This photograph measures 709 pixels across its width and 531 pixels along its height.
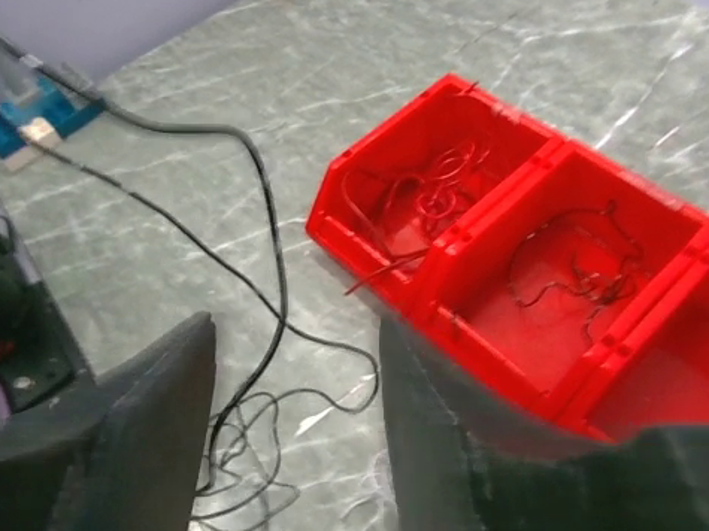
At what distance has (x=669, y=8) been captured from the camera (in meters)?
0.636

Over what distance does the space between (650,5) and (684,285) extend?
414 mm

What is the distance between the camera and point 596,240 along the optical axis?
483mm

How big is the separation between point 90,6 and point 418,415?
0.730 meters

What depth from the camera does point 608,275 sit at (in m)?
0.468

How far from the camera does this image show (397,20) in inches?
26.75

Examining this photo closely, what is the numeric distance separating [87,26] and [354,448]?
0.582 metres

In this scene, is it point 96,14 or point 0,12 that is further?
point 96,14

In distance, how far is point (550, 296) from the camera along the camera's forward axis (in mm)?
466

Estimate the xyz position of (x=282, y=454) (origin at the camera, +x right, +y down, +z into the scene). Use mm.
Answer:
(-52, 136, 423)

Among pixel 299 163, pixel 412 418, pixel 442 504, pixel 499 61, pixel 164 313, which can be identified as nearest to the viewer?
pixel 442 504

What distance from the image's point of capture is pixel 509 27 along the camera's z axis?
0.650 meters

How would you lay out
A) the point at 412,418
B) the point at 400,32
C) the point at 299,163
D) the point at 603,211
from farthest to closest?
the point at 400,32
the point at 299,163
the point at 603,211
the point at 412,418

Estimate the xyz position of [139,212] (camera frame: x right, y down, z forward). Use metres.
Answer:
(-0.212, -0.052, 0.564)

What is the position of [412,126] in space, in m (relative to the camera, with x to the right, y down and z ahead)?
(0.048, -0.117, 0.494)

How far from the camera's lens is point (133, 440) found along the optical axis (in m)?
0.083

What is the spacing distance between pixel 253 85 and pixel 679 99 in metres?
0.431

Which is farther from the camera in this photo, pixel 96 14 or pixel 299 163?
pixel 96 14

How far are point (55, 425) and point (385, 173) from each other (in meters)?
0.448

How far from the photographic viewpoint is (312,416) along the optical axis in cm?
43.6

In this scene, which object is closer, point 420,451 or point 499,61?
point 420,451

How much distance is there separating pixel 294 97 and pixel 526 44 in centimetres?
25.4

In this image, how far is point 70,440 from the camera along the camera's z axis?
2.71 inches
